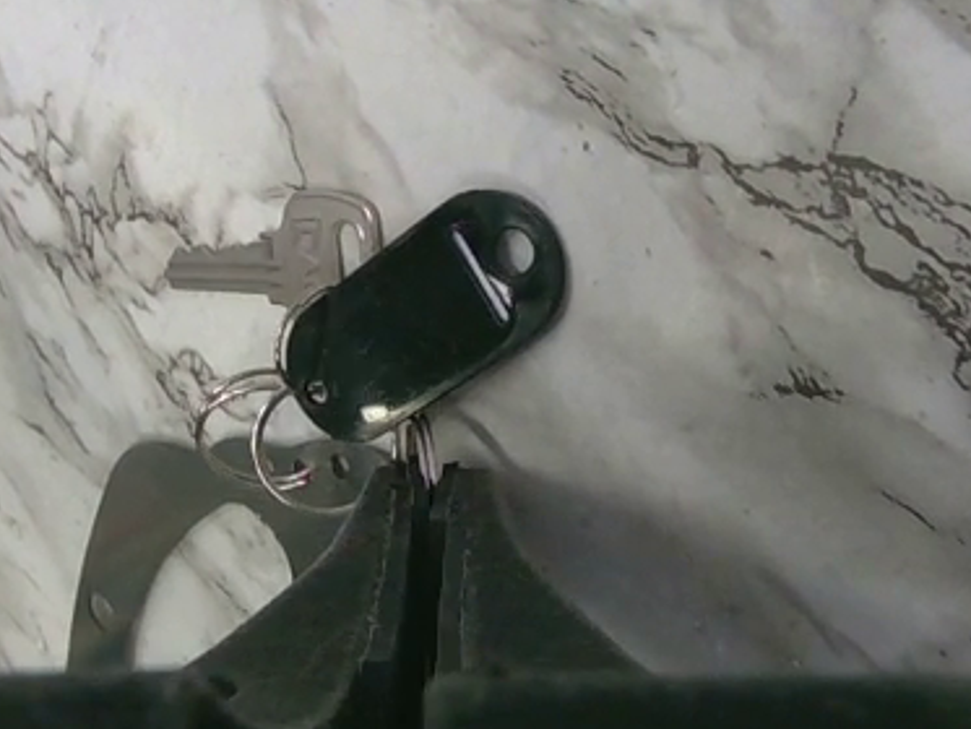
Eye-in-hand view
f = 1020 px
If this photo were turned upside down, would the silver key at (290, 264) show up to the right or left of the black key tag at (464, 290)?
right
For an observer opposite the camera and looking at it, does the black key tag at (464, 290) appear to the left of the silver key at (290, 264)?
yes
